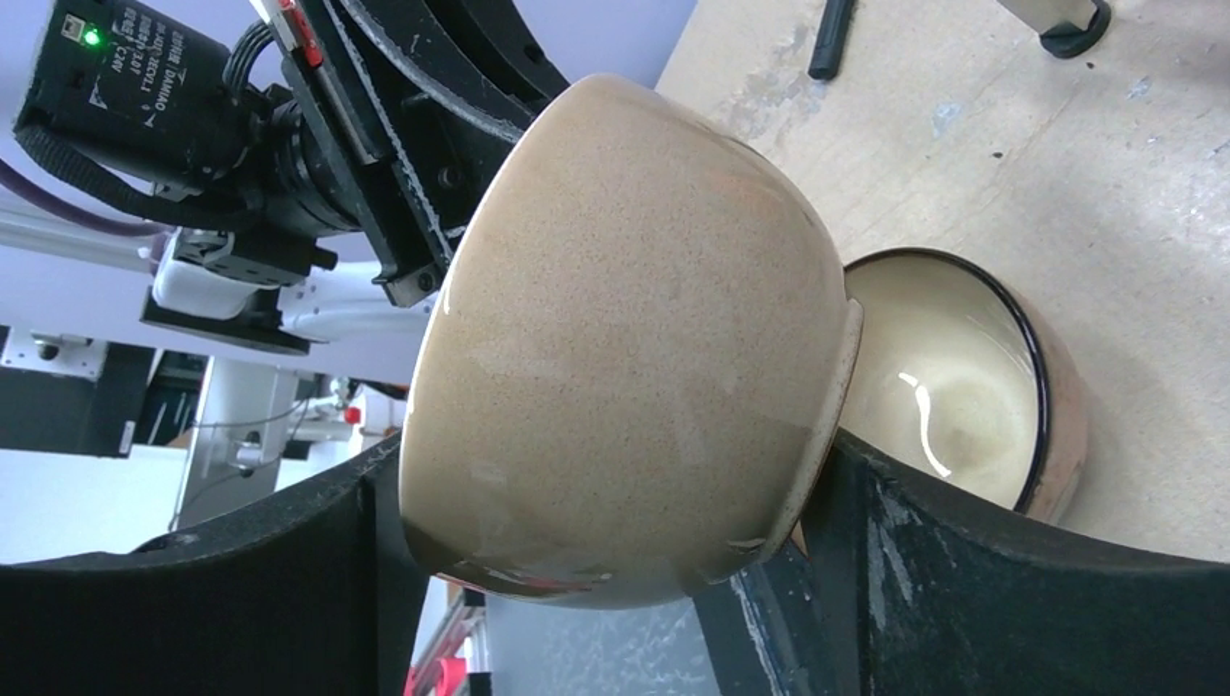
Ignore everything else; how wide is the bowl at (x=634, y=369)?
6.7 centimetres

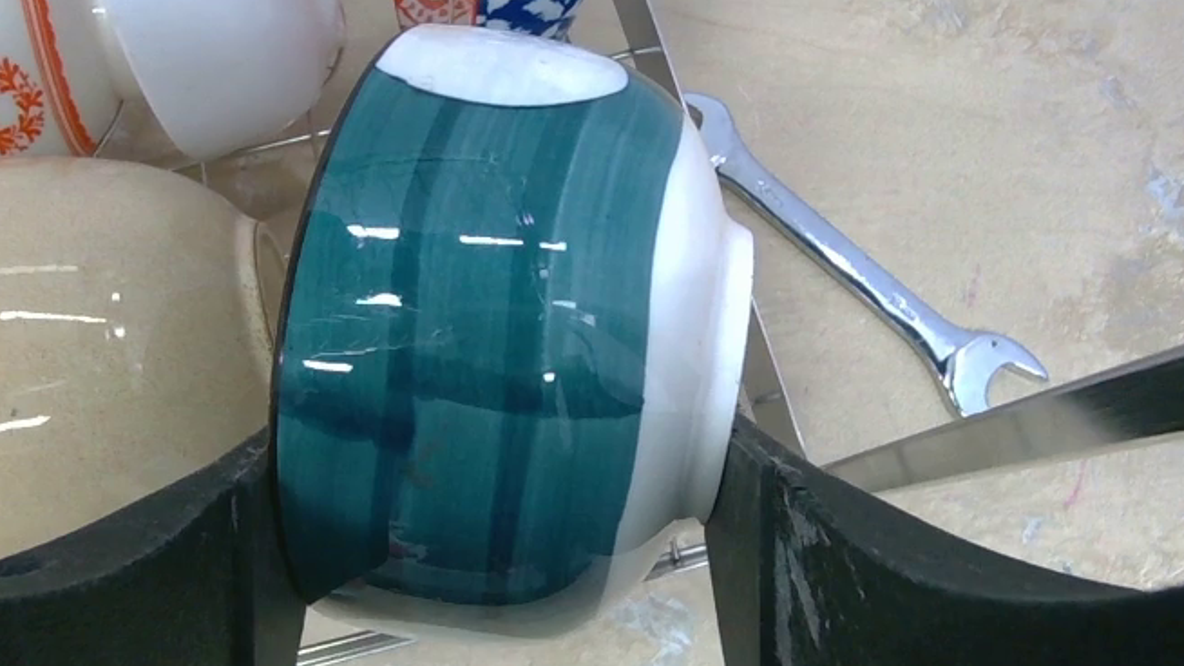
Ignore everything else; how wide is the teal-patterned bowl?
6.3 centimetres

